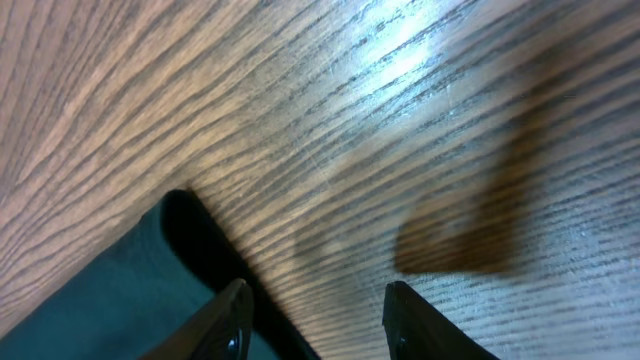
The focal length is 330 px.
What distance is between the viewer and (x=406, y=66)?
8.3cm

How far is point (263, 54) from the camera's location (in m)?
0.097

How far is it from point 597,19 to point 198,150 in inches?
4.64

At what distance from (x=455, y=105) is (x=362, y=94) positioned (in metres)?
0.024

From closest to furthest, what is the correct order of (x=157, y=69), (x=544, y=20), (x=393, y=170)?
(x=544, y=20), (x=393, y=170), (x=157, y=69)

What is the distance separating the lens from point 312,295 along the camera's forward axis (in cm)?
12.4

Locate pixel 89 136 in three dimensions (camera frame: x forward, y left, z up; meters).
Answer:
(0.146, 0.103, 0.019)

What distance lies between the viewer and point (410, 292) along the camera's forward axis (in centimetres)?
8.2

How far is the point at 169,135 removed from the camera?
4.92 inches

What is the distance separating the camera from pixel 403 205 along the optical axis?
96 mm

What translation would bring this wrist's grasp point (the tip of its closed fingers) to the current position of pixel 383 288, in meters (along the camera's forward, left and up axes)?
(0.015, -0.023, -0.002)

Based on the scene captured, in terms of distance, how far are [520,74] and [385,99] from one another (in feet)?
0.103

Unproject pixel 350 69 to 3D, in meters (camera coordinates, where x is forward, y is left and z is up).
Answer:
(0.088, -0.009, 0.030)

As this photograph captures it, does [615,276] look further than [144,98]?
No

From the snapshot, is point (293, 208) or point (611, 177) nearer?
point (611, 177)

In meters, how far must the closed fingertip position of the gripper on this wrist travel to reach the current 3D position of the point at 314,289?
0.029

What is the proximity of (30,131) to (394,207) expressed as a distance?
18.5 centimetres

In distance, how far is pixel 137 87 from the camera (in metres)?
0.123

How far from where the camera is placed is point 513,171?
81mm

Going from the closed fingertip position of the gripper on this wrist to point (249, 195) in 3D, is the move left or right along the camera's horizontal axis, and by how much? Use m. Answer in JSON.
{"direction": "left", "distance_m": 0.025}

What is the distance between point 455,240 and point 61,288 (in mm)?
225

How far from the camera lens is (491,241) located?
0.089m

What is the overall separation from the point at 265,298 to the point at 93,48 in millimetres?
121

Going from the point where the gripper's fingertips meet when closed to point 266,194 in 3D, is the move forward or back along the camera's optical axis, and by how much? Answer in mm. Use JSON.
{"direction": "forward", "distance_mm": 21}

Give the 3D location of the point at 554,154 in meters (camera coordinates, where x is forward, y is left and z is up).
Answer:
(0.076, -0.056, 0.006)

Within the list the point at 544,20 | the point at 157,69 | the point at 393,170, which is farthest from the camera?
the point at 157,69

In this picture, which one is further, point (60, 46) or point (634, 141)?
point (60, 46)
